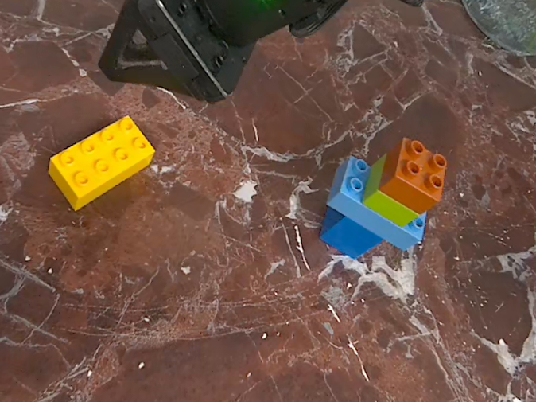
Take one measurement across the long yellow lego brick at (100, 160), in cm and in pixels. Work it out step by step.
Real size ≈ 6.6 cm
Edges: (58, 188), (142, 134)
Size in pixels = √((142 − 58)² + (188 − 134)²) = 100 px
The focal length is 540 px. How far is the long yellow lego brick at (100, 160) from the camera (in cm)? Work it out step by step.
Distance = focal length × real size / size in pixels = 540 × 6.6 / 100 = 35.6 cm
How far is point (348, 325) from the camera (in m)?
0.378
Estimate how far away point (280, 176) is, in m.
0.419
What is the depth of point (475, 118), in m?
0.530
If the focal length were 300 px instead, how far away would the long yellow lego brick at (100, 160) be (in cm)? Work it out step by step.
Distance = focal length × real size / size in pixels = 300 × 6.6 / 100 = 19.8 cm
